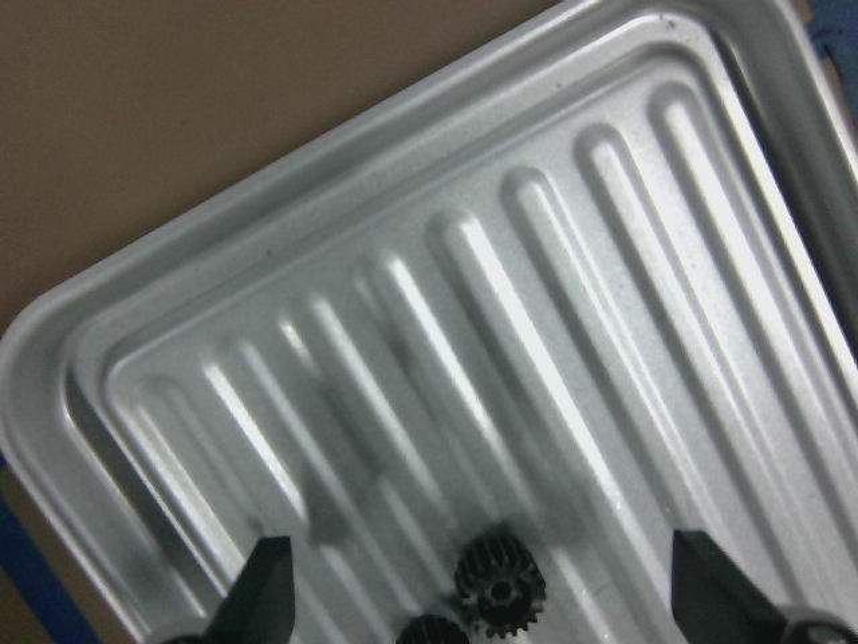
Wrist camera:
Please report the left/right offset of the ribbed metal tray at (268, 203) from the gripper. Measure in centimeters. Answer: left by 4.9 cm
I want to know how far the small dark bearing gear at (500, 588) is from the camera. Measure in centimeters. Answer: approximately 15.8 cm
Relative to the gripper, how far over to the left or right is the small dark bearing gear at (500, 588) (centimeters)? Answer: right by 0.6 cm
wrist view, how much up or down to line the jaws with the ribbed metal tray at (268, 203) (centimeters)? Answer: up by 8.7 cm
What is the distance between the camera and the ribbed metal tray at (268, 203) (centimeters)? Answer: approximately 14.3 cm
